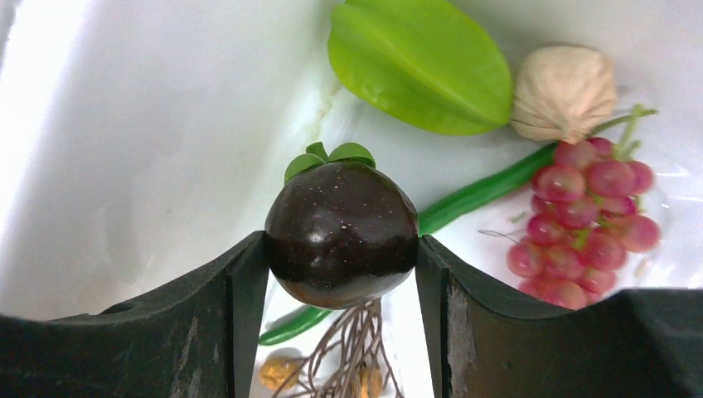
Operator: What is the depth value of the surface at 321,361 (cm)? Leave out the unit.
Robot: 22.2
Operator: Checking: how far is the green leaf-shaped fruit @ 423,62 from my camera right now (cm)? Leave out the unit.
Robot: 14.9
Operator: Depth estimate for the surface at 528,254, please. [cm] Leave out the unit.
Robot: 18.6
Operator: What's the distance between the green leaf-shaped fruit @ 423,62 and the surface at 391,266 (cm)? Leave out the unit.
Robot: 8.4
